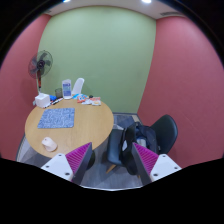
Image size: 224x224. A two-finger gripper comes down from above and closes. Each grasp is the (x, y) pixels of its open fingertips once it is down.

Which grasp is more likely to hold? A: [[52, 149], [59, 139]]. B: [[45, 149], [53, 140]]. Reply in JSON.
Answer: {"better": "B", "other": "finger_hits_object"}

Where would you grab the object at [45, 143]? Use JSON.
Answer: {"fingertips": [[45, 149], [53, 140]]}

